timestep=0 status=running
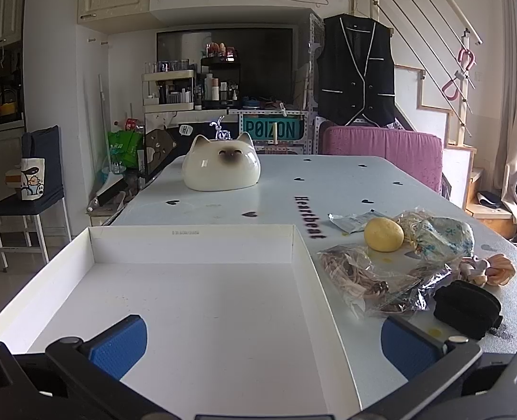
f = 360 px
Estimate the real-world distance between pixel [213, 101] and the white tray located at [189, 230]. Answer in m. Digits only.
1.80

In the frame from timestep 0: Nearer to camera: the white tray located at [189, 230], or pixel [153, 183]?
white tray located at [189, 230]

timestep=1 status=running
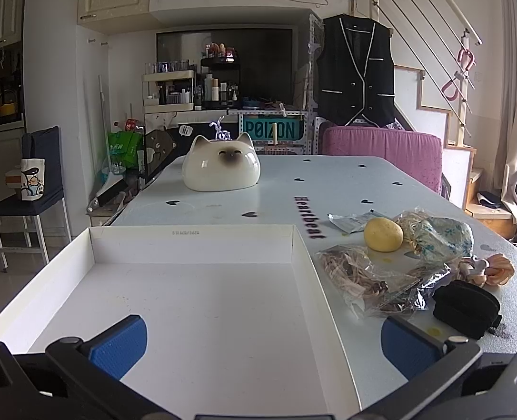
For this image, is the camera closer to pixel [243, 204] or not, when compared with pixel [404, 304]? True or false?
false

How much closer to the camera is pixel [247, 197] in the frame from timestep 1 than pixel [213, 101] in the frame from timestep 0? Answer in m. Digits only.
1.36

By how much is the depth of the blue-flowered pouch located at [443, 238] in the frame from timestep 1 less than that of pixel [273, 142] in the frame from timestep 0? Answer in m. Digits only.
1.64

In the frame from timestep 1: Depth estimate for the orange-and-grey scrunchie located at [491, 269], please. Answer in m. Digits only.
0.37

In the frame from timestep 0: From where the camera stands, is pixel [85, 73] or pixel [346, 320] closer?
pixel [346, 320]

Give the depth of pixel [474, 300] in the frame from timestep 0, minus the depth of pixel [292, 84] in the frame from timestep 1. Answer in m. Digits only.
-2.08

